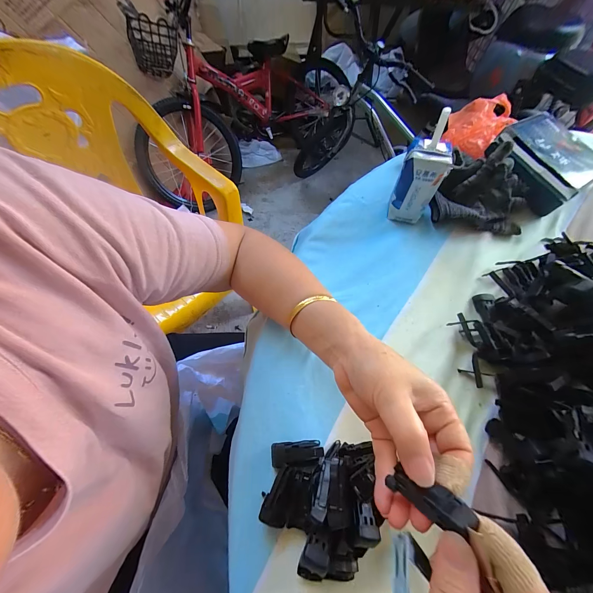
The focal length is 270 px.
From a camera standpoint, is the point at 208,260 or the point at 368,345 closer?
the point at 368,345

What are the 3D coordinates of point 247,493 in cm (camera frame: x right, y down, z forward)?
(-4.5, 18.1, 24.9)

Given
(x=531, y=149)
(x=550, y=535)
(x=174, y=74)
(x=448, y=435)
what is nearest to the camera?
(x=448, y=435)

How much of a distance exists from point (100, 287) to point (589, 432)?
37.9 centimetres

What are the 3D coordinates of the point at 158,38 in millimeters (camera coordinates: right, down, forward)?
(-572, -1072, 1128)

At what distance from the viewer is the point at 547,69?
57.01 inches

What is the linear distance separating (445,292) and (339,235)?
0.160 meters

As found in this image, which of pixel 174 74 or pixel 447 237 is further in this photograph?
pixel 174 74

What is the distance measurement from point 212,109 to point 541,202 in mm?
1437

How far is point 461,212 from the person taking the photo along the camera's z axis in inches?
15.32

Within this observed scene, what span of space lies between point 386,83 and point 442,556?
2.833 m

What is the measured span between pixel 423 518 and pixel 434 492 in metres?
0.024

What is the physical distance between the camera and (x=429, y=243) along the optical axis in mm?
392

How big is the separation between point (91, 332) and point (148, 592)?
1.445ft

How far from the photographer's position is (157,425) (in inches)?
9.96

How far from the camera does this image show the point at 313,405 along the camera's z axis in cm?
28.4

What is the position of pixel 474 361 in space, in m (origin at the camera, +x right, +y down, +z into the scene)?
(0.198, 0.071, 0.300)

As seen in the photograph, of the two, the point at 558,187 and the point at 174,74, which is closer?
the point at 558,187

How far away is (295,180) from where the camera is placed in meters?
1.698

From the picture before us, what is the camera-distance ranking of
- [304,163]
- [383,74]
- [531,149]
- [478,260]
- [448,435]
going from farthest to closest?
[383,74] > [304,163] > [531,149] > [478,260] > [448,435]

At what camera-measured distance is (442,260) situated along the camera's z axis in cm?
37.3

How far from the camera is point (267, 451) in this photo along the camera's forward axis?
262 millimetres

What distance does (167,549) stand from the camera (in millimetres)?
424
